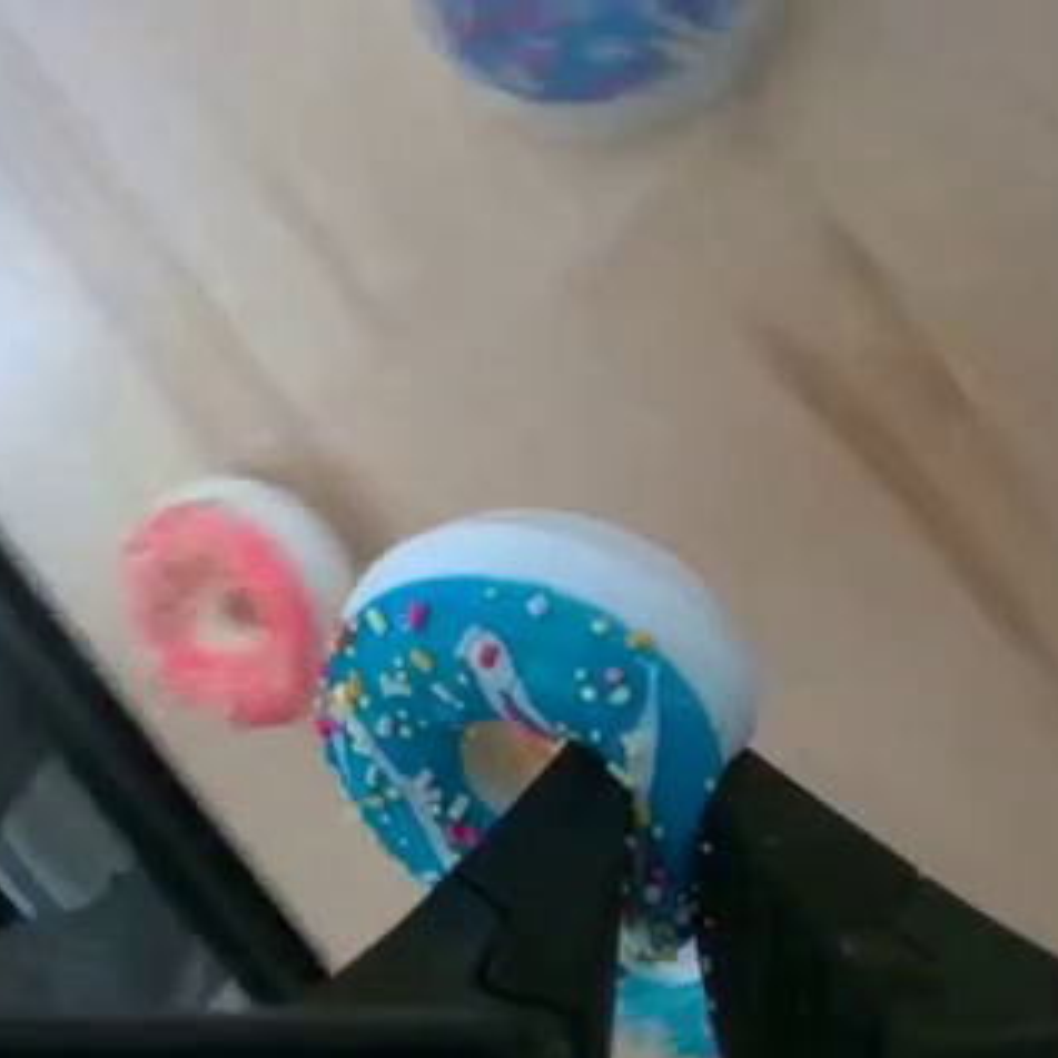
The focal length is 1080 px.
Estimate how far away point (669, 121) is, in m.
0.146
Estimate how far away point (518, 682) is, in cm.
9.5
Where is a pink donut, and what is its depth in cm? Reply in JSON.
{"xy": [231, 555], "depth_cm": 18.9}
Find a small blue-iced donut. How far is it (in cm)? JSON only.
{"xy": [529, 622], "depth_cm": 9.4}
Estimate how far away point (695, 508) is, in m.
0.165
